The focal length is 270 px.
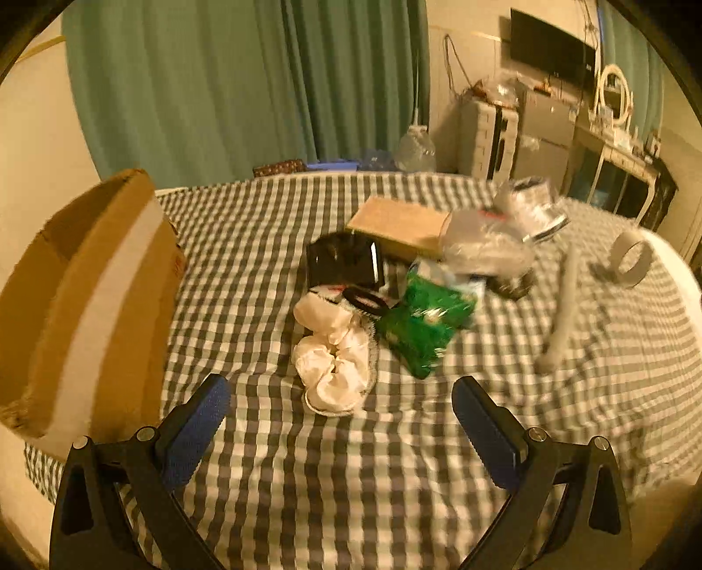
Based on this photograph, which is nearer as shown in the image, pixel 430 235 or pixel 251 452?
pixel 251 452

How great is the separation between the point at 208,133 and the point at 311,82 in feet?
3.509

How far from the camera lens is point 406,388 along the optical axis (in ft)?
0.622

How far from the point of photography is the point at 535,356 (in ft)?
0.624

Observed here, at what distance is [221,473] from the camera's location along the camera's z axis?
0.154m

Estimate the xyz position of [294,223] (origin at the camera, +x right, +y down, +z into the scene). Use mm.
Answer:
(-58, -97, 330)

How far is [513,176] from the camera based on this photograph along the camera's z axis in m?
1.234

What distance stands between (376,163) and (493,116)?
737 millimetres

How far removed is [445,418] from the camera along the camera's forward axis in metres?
0.172

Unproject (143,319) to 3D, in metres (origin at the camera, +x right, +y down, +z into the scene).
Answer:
(-0.169, 0.017, 0.187)

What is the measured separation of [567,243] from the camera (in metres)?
0.269

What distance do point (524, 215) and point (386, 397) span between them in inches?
10.93

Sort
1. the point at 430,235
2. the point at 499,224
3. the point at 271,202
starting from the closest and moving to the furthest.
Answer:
the point at 499,224 → the point at 430,235 → the point at 271,202

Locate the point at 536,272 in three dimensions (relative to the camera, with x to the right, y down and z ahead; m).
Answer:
(0.219, -0.030, 0.243)

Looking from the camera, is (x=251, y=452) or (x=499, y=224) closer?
(x=251, y=452)

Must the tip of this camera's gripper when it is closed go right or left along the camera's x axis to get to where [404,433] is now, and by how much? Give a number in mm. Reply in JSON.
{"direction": "right", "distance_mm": 45}

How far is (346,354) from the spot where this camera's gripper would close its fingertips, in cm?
5.8

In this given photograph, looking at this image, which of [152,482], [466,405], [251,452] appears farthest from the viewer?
[251,452]

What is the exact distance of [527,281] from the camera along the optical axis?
0.236 metres

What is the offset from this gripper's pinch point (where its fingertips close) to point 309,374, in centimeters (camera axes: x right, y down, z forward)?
(-2.1, 1.6, 4.7)

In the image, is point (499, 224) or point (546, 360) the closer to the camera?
point (546, 360)

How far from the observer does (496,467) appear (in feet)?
0.198

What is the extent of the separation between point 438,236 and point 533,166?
153.1 centimetres

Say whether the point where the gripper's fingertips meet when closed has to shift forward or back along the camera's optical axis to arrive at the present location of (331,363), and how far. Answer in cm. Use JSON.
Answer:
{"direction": "forward", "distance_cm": 5.4}

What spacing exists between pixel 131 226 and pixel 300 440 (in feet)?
0.741

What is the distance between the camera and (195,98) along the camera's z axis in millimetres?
652

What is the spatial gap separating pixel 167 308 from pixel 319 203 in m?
0.232
